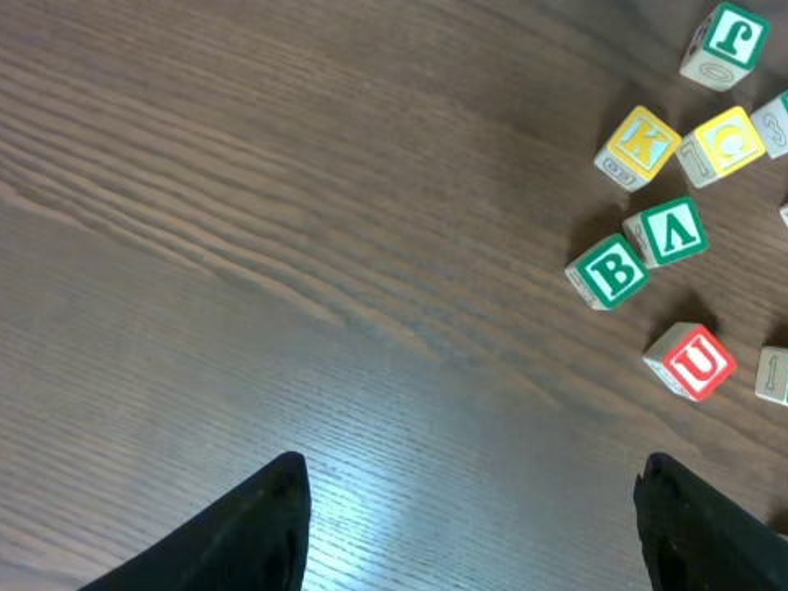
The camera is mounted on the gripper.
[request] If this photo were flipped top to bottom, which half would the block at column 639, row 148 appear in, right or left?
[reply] right
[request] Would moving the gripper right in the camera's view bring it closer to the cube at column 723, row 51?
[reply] yes
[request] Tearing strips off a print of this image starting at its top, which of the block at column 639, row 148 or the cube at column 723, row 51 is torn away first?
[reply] the cube
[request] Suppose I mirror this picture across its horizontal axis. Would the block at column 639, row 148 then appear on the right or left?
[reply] right
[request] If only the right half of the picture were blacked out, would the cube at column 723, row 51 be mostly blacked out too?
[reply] yes
